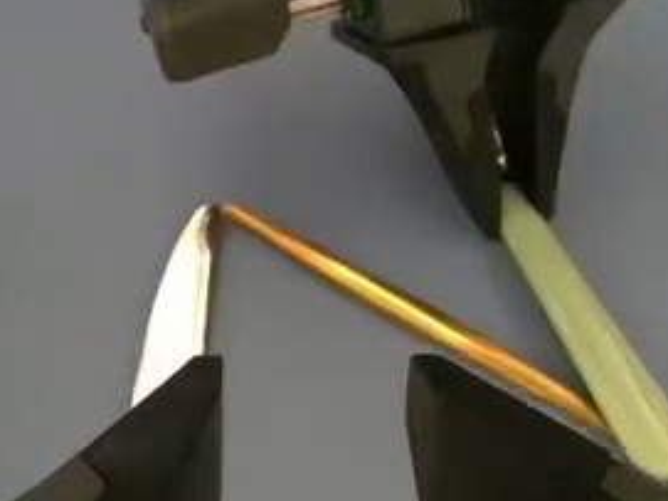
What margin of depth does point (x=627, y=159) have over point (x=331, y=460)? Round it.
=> ~6 cm
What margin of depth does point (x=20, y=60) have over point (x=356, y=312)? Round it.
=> ~5 cm
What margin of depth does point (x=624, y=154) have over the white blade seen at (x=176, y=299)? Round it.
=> ~4 cm
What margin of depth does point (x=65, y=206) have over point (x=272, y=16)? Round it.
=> ~7 cm
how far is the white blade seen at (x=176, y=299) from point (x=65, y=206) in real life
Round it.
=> ~6 cm
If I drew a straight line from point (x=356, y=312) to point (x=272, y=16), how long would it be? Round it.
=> ~9 cm
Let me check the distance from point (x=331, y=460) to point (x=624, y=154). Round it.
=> ~15 cm
